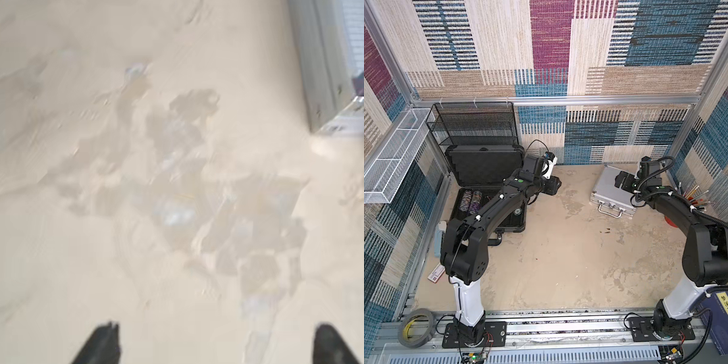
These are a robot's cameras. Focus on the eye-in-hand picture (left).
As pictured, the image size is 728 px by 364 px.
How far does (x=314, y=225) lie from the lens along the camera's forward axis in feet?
1.00

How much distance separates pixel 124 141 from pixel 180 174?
43mm

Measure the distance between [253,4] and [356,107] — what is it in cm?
12.1

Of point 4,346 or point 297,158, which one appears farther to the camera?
point 297,158

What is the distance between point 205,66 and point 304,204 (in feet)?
0.38

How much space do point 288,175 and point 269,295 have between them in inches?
2.94

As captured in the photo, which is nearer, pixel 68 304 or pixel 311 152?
pixel 68 304

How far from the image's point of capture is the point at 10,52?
0.30 m

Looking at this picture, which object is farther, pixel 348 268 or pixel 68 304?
pixel 348 268

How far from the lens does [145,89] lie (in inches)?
12.19

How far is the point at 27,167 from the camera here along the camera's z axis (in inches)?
11.41

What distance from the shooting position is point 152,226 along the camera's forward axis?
29.3 cm

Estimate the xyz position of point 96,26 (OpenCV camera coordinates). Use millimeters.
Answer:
(-62, -107, 315)

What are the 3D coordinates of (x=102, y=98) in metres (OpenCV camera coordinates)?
(-0.054, -0.055, 0.305)

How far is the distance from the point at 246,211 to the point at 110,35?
152 millimetres

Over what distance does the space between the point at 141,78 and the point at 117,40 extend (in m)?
0.03

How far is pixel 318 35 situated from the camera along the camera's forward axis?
0.980 ft

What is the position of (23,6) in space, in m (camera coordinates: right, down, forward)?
(-0.113, -0.118, 0.311)

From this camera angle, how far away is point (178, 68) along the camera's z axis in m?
0.32

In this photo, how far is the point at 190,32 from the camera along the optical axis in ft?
1.06

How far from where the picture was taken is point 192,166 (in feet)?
0.99
